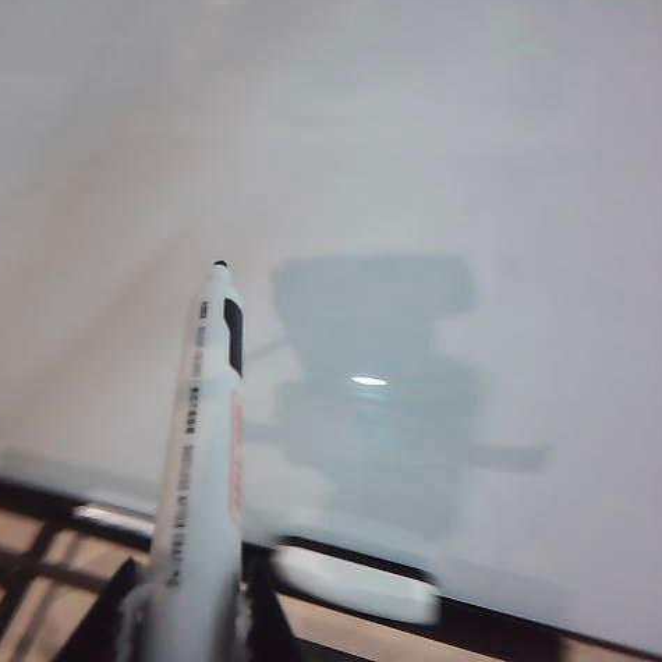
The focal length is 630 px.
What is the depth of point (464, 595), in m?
0.528
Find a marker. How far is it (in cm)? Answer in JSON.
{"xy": [197, 542], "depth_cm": 10.1}
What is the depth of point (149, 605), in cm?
9.0
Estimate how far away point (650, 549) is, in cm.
38.4
